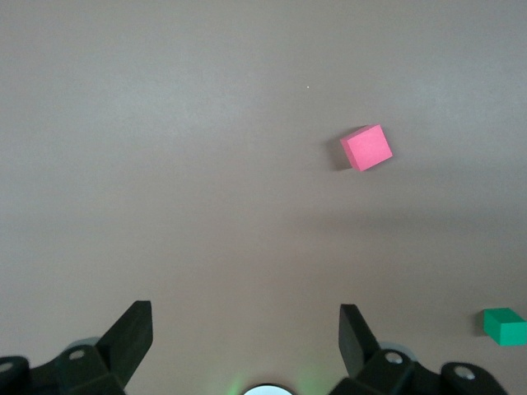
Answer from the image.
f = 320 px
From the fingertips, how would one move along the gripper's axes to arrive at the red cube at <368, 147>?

right by 18.1cm, up by 11.9cm, forward by 38.2cm

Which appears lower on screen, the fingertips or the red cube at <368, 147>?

the fingertips

